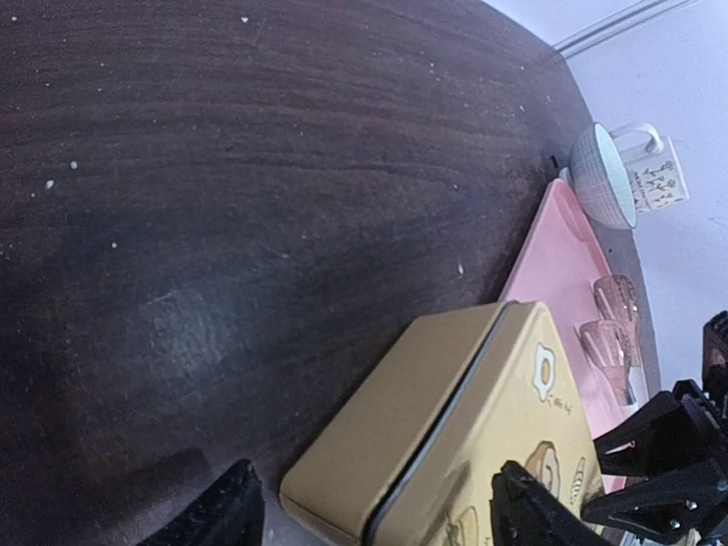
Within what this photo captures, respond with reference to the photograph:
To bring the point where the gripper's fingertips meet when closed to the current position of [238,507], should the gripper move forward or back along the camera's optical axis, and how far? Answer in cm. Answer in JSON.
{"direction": "back", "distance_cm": 1.7}

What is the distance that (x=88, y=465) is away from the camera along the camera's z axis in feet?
0.28

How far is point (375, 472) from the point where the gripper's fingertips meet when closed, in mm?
11

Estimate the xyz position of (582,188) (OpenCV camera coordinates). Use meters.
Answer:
(0.194, -0.089, 0.311)

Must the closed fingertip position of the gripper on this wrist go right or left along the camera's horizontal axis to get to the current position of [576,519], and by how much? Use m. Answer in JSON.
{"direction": "right", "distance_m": 0.041}

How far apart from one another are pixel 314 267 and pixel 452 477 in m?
0.10

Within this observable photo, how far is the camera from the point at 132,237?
11.1 cm

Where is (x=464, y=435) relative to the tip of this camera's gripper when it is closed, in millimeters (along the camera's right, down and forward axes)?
(25, -9, 10)

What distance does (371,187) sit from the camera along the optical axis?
0.601 feet

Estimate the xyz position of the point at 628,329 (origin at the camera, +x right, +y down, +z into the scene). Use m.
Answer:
(0.243, 0.043, 0.309)

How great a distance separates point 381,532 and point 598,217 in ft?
1.12

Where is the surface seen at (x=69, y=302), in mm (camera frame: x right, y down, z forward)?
(-95, 5, 94)

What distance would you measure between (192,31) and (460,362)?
181 mm

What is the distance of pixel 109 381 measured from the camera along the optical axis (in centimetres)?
9.8

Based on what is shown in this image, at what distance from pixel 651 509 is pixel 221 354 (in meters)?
0.25

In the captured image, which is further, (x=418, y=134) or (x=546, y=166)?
(x=546, y=166)

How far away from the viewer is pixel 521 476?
8.1 cm

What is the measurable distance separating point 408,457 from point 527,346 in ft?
0.19

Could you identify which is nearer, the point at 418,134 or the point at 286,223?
the point at 286,223

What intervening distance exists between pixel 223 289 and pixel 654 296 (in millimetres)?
741

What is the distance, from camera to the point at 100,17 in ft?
0.35

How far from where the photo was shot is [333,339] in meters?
0.15

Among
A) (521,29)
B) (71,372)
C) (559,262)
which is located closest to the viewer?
(71,372)

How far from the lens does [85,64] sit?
4.07 inches

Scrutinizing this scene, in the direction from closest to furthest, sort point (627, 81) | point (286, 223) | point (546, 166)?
point (286, 223) < point (546, 166) < point (627, 81)

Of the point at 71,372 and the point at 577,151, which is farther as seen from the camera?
the point at 577,151

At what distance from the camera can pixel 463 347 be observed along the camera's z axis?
136mm
